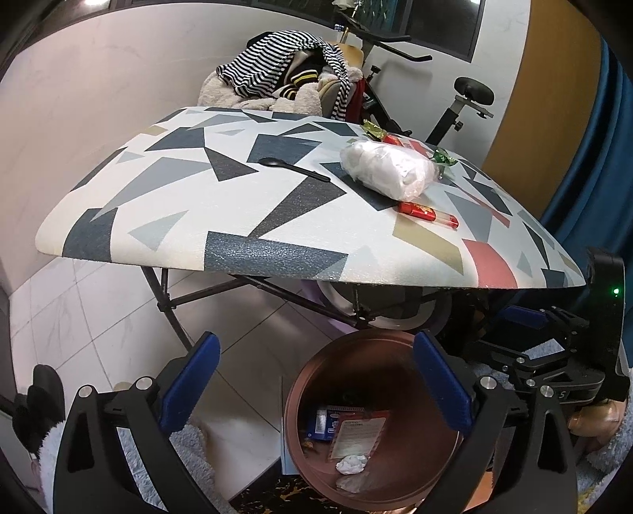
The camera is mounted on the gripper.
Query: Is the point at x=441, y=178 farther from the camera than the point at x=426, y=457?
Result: yes
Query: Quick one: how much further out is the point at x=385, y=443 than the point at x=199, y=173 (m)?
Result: 0.117
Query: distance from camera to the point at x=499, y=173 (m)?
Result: 0.626
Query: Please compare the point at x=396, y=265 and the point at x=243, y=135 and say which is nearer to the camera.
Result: point at x=396, y=265
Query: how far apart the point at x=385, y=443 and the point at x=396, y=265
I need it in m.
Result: 0.410
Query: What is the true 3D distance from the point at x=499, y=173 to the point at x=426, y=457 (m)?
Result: 0.857
